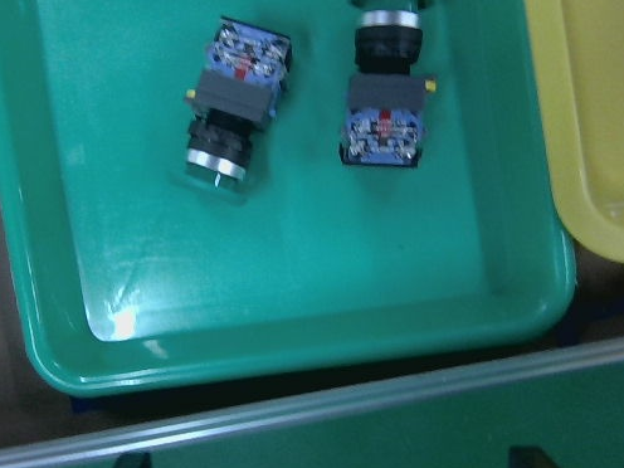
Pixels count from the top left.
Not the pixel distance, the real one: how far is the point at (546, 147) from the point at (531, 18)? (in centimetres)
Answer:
Around 5.4 cm.
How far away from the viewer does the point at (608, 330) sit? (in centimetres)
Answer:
It's roughly 28.4 cm from the lens.
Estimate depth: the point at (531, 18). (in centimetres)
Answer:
The depth is 24.9 cm.
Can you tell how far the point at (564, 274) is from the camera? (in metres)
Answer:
The depth is 0.259 m.
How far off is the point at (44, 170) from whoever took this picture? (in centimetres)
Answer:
27.8 cm, roughly.
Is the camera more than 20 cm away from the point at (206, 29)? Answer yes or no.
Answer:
Yes
